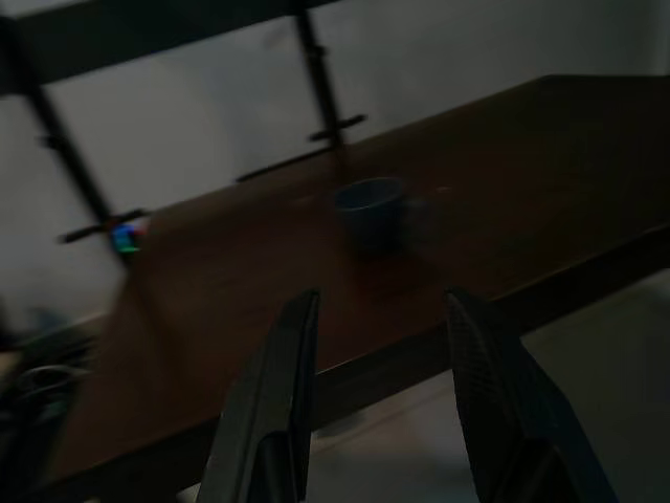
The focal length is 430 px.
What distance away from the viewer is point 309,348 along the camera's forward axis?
0.084m

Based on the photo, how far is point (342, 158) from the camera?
83.7cm

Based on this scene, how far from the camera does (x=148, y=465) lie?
30.0 cm

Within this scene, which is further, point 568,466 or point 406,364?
point 406,364

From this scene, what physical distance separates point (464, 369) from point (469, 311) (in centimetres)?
1.2

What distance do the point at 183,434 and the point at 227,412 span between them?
26.5 cm

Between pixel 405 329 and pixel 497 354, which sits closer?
pixel 497 354

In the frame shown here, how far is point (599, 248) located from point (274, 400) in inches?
14.30

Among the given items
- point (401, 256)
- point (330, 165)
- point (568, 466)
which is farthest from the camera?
point (330, 165)

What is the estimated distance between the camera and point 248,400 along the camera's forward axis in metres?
0.072

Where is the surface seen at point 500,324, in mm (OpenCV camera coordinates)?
(34, 17, 89)

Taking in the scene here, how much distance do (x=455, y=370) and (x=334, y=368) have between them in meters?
0.225

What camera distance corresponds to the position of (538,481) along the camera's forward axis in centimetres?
6.5

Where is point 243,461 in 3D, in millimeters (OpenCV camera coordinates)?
(-14, 32, 63)

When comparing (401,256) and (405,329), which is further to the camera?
(401,256)

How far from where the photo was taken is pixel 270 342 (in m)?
0.084

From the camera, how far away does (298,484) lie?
0.068 metres

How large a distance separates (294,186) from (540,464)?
0.736 meters

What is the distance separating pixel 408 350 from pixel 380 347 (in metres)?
0.021

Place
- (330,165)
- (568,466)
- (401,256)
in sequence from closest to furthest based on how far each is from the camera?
(568,466) < (401,256) < (330,165)

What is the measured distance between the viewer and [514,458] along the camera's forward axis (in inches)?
2.69

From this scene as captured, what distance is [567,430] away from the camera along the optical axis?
67 millimetres

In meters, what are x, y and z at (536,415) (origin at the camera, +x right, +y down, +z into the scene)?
(0.032, 0.028, 0.069)
